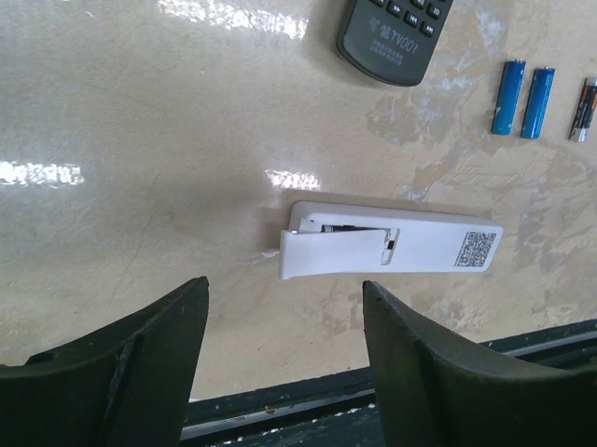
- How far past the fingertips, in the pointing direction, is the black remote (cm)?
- About 9 cm
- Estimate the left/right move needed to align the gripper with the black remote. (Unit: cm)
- Right: 5 cm
